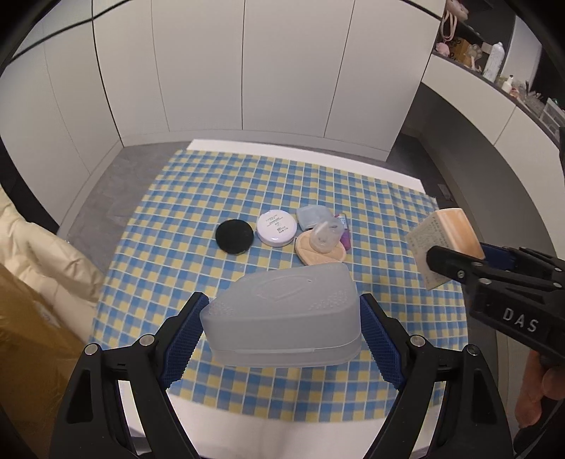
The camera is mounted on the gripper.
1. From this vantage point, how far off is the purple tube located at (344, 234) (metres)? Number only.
0.303
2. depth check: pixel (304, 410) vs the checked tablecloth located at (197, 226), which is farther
checked tablecloth located at (197, 226)
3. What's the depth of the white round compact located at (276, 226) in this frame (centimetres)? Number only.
30.0
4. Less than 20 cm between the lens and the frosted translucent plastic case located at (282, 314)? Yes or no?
yes
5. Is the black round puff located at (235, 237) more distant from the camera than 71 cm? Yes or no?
no
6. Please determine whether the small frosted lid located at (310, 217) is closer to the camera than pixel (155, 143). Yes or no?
yes
